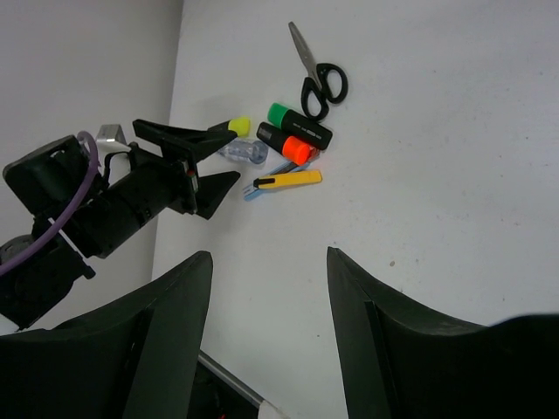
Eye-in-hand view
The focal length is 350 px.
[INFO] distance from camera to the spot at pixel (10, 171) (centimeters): 29.8
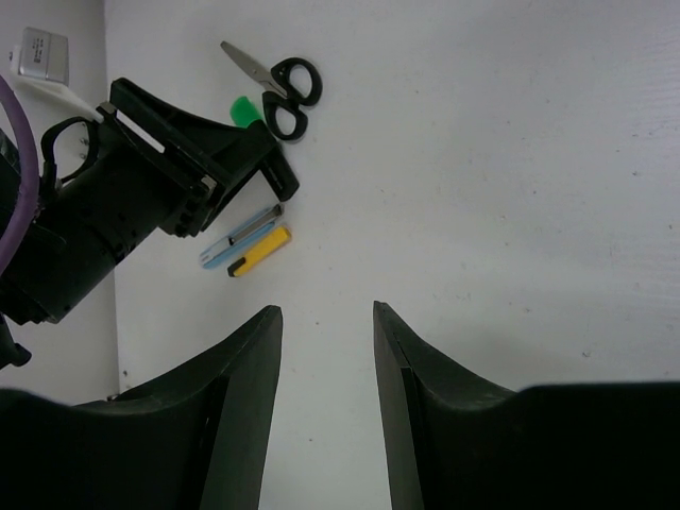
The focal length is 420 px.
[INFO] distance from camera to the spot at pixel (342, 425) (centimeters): 33.1
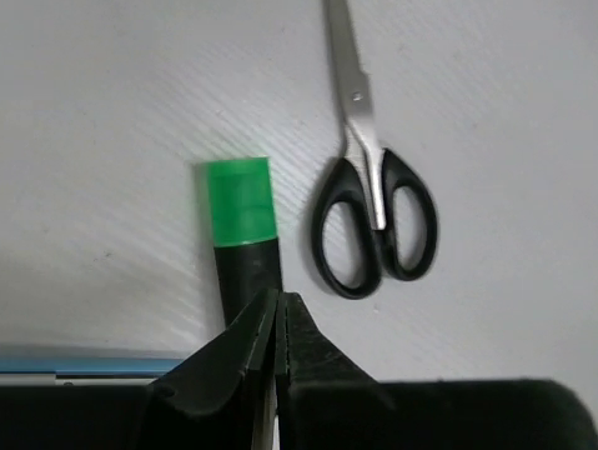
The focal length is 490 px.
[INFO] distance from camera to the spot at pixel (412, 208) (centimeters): 22.9
